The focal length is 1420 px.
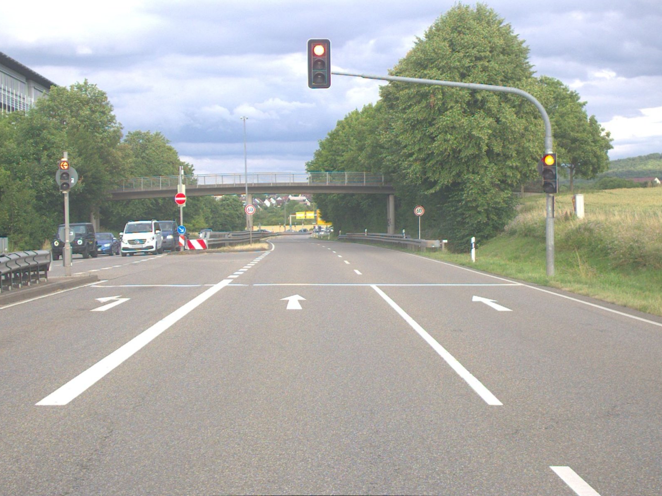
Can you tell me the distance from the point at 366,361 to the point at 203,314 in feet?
26.3

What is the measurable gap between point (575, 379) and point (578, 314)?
9595 millimetres

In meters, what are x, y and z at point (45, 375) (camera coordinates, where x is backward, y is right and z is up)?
(-13.91, -2.80, -1.25)

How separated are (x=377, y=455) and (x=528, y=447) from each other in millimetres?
1099

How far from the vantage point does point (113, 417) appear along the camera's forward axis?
11.1 meters

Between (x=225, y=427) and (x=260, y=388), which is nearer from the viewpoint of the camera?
(x=225, y=427)

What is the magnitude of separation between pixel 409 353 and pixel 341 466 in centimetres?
752

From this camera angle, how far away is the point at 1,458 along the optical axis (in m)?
9.01

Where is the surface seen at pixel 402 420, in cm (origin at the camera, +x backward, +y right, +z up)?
(-1090, 55, -132)

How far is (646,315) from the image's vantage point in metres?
23.1

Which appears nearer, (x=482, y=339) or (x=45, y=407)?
(x=45, y=407)

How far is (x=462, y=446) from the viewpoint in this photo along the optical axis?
31.7 feet

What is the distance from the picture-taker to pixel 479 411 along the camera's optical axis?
37.8ft

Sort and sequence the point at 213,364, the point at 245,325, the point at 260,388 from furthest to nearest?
the point at 245,325, the point at 213,364, the point at 260,388

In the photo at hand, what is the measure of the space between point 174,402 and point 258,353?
419 cm

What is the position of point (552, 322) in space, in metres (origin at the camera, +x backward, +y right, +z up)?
(-21.37, 3.34, -1.12)

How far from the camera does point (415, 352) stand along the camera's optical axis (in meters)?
16.4

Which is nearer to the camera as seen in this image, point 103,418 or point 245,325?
point 103,418

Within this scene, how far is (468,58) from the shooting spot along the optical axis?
251ft

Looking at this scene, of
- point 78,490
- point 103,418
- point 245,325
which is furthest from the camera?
point 245,325

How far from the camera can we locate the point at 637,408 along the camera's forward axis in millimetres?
11690

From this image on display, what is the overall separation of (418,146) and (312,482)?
226ft

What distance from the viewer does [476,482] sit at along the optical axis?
8249 millimetres
